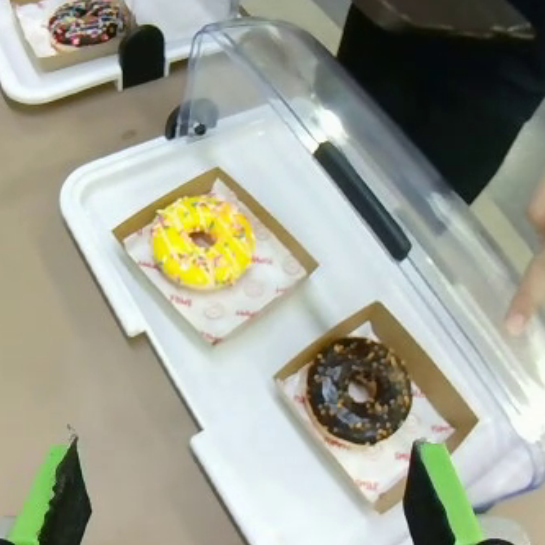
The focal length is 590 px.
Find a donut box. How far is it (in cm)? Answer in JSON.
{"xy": [372, 472], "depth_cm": 47.8}
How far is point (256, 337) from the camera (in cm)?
51.8
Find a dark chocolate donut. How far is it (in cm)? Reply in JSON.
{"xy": [354, 360], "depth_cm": 48.4}
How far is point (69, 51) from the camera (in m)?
0.616
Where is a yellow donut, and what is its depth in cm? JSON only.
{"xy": [202, 234], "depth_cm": 53.2}
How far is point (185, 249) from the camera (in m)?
0.517
